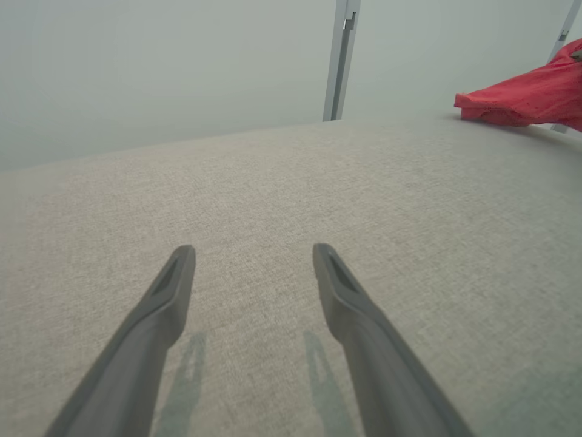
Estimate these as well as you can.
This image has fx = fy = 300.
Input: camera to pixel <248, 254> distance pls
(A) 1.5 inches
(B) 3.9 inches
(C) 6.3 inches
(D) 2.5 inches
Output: (C) 6.3 inches
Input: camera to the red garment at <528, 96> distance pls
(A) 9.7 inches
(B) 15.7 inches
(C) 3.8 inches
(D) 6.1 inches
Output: (B) 15.7 inches
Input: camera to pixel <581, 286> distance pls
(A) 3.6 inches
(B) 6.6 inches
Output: (B) 6.6 inches
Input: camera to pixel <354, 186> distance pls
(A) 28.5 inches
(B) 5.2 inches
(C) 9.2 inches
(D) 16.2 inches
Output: (C) 9.2 inches
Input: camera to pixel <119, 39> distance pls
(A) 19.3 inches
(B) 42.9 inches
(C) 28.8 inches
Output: (A) 19.3 inches
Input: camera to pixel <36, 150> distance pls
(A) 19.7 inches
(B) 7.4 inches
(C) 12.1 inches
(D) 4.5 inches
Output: (A) 19.7 inches
